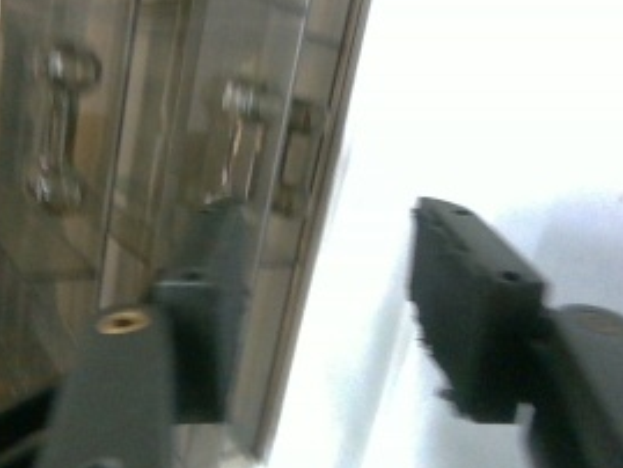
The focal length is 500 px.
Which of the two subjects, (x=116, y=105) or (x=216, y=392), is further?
(x=116, y=105)

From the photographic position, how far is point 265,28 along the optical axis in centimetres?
13.4

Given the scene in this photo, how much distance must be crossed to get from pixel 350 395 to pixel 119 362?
0.364 feet

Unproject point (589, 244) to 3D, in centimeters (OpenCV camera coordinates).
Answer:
(6.0, 0.2, 11.3)

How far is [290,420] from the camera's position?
182 millimetres

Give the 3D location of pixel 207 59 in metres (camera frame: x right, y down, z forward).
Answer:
(-0.027, -0.045, 0.126)

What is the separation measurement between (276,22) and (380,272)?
0.077m

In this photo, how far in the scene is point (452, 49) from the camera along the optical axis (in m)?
0.134

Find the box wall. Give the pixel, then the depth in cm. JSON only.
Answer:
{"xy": [79, 119], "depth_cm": 10.5}

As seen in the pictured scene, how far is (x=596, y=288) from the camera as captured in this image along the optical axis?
11.2 centimetres

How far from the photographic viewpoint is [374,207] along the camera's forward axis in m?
0.154

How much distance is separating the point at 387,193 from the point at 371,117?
0.079ft

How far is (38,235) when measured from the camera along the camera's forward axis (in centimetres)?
11.1

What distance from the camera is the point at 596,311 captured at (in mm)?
74

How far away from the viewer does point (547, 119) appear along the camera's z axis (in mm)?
118

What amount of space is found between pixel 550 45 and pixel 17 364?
135 mm

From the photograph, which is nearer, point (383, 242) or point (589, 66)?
point (589, 66)

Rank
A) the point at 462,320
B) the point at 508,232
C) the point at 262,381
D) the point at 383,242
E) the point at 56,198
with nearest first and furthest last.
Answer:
the point at 462,320 → the point at 56,198 → the point at 508,232 → the point at 383,242 → the point at 262,381
